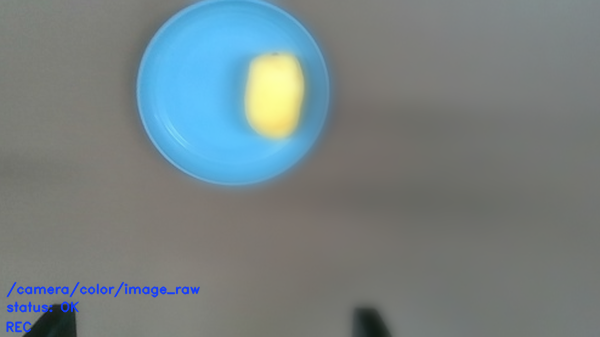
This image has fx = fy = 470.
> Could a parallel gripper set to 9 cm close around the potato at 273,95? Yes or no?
Yes.
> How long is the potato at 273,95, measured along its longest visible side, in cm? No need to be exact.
9 cm.
